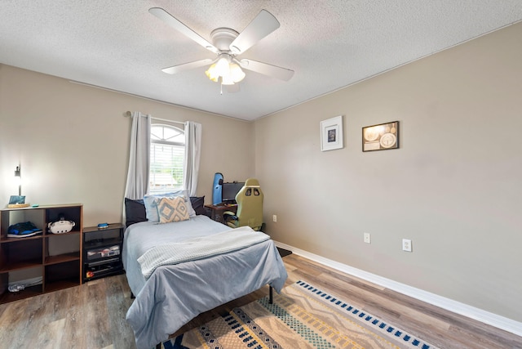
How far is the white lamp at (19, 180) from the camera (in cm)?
242.7
